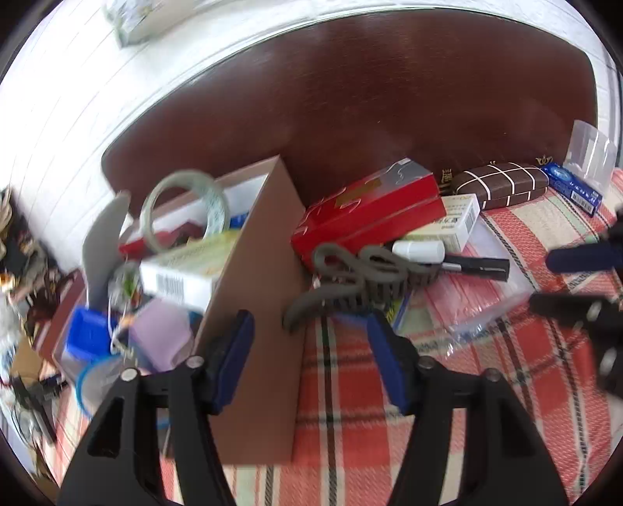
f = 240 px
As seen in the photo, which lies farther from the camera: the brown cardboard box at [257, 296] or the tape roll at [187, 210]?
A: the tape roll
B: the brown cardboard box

A

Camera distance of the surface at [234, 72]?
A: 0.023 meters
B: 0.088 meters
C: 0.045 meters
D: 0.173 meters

D

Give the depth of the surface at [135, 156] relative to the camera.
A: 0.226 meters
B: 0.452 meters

A

